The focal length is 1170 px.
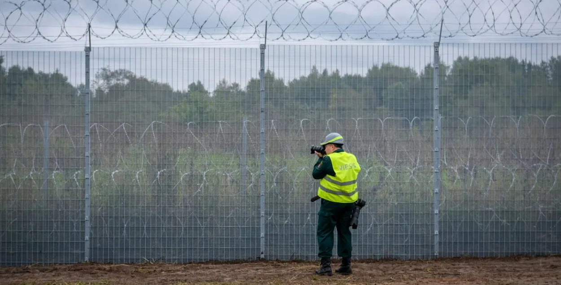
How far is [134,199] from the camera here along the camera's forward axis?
55.5 feet

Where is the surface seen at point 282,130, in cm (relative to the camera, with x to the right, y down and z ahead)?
(4, -18, 1697)

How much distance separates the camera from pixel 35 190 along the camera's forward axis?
17.0 metres

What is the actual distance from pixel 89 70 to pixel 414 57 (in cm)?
473

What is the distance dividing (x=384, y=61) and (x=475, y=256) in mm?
3161

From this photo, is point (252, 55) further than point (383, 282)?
Yes

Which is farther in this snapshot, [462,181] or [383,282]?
[462,181]

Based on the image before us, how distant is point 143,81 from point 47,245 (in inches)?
108

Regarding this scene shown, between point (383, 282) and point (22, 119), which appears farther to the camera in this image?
point (22, 119)

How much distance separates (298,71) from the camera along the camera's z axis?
1703cm

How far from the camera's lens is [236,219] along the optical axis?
55.7 feet

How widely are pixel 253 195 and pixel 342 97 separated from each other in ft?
6.36

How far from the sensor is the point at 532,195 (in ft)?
56.9

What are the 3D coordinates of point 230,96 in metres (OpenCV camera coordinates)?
(-0.73, -0.67, 16.98)

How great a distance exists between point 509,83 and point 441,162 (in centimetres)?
161

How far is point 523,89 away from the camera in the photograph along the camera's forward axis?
1747 cm

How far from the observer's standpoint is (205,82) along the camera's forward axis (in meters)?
17.0

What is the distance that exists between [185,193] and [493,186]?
4.53 metres

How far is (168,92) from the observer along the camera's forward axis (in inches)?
669

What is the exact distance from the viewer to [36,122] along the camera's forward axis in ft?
55.8

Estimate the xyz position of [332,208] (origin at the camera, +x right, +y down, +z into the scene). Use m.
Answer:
(0.66, 0.84, 14.91)
